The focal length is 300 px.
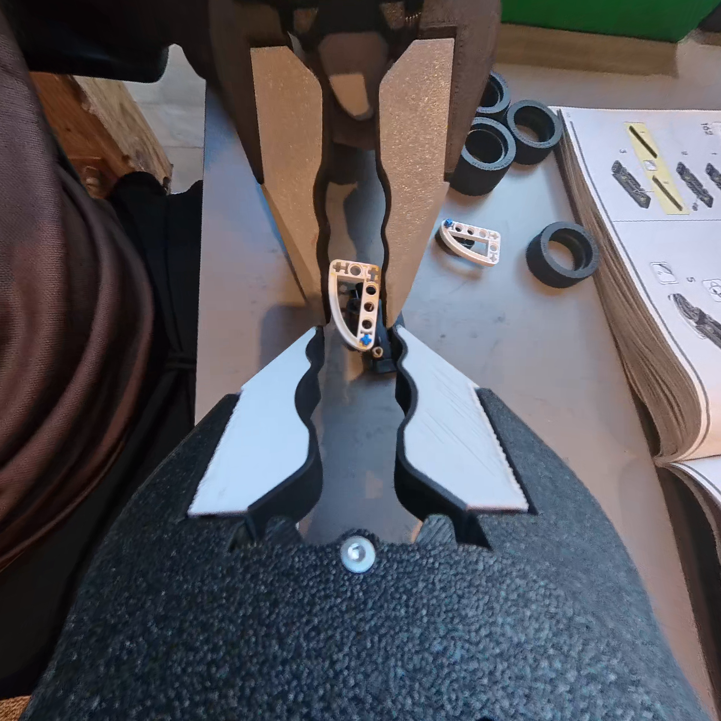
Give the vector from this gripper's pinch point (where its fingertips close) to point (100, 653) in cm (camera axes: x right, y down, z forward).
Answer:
(-3.7, 5.6, -10.9)

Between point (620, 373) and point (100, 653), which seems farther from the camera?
point (620, 373)

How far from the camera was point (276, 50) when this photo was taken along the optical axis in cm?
10.3

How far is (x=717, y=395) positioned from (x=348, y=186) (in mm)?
245

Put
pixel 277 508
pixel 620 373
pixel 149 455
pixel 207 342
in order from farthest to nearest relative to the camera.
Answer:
pixel 149 455 → pixel 620 373 → pixel 207 342 → pixel 277 508

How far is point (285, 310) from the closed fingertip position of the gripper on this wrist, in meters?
0.05

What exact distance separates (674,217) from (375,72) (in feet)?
0.76

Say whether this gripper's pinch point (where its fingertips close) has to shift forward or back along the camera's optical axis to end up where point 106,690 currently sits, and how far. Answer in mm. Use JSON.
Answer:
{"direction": "back", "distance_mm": 115}

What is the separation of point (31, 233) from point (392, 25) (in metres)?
0.20

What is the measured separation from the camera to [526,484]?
0.222 ft

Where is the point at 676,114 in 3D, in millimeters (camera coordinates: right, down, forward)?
(258, -201, 247)

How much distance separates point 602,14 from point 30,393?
1.595 ft

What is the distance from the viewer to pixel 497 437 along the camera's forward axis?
79mm

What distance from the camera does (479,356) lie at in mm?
189

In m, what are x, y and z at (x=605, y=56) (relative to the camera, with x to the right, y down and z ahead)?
(0.210, -0.260, 0.259)

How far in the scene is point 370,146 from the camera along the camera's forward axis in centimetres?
16.4

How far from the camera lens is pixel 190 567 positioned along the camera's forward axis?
0.05m

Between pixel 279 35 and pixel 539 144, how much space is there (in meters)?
0.19

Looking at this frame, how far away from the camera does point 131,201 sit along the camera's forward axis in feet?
0.93

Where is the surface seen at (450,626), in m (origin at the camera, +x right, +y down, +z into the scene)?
(0.013, 0.038, 0.044)

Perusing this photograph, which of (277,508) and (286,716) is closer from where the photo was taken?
(286,716)

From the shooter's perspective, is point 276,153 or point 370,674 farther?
point 276,153

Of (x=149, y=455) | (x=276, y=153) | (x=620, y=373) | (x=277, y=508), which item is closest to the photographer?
(x=277, y=508)

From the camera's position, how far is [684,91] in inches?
10.28

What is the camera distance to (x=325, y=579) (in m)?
0.05

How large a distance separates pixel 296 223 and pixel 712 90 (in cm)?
40.6

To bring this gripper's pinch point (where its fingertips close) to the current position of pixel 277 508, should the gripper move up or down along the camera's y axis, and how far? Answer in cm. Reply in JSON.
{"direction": "down", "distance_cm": 4.6}
